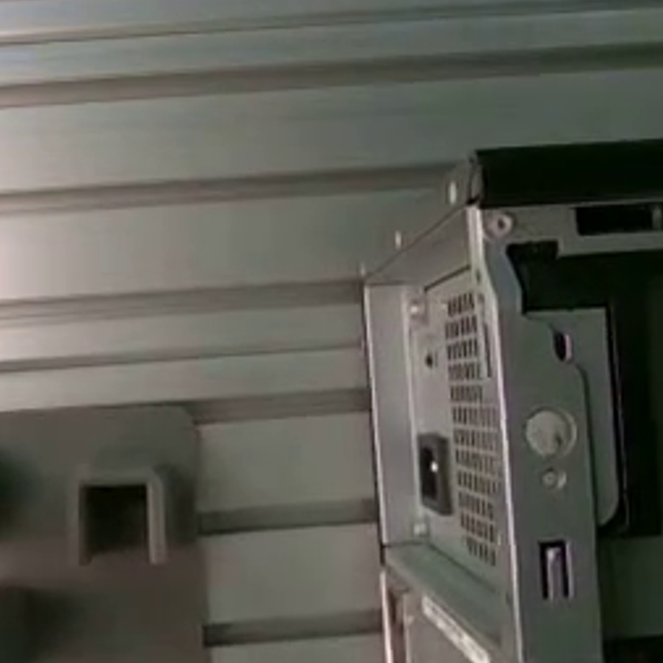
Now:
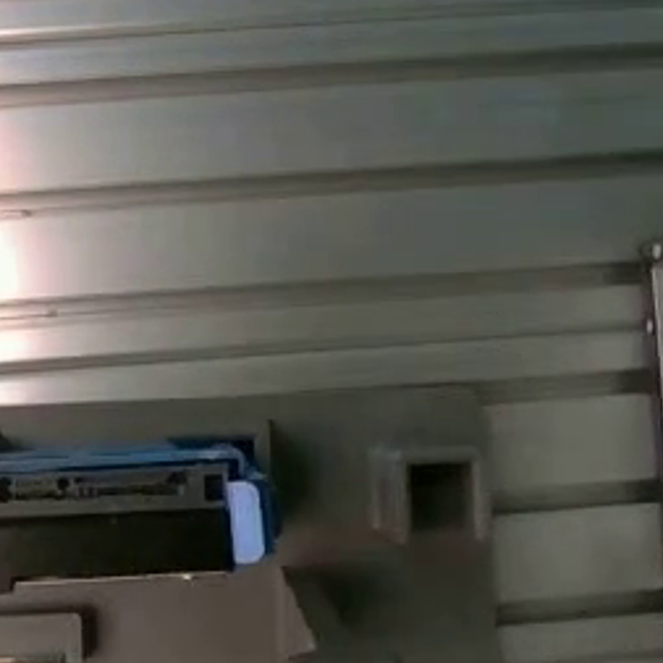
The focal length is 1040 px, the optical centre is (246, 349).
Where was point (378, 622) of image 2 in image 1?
[85, 643]
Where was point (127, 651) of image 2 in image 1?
out of view
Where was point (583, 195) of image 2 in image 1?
[301, 213]
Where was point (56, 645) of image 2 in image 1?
out of view
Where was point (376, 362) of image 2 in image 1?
[89, 382]
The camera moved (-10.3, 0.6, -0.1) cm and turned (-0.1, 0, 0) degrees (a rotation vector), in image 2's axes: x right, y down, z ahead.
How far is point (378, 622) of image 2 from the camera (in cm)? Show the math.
Same point in image 1: (85, 643)
Lens distortion: small
Corrected for the turn = (85, 643) rotated by (0.1, 0, 0) degrees = (85, 641)
Parallax in x = 85 − 378 = -293 px
Pixels from centre = 85 − 246 = -161 px
Depth = (focal length × move right − pixels from centre × move ahead) / parallax = (1040 × (-10.3) − (-161) × (-0.1)) / (-293) = (-10712 − 16.1) / (-293) = -10728.1 / (-293) = 36.6 cm
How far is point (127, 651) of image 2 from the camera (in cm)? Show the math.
Same point in image 1: out of view, so can't triangulate
Estimated depth ≈ 36.0 cm
